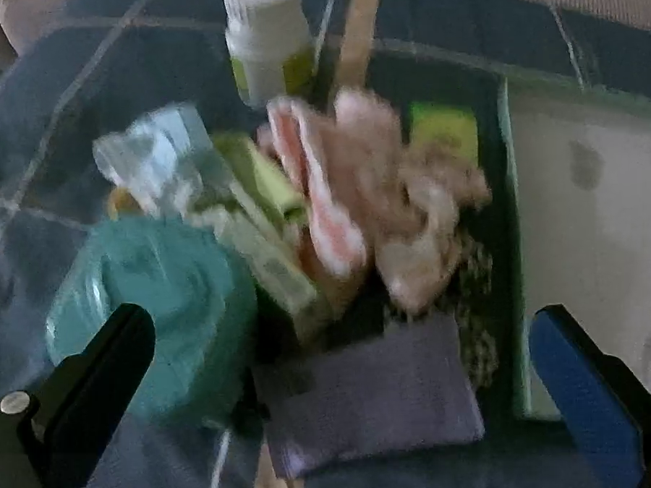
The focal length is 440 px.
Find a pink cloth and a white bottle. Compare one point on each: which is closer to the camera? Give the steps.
Pink cloth: pixel (386, 204), depth ≈ 21.1 cm
White bottle: pixel (270, 44), depth ≈ 27.2 cm
Comparison: 21.1 < 27.2
Answer: pink cloth
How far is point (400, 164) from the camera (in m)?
0.231
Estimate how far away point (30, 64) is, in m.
0.343
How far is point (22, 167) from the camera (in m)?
0.278
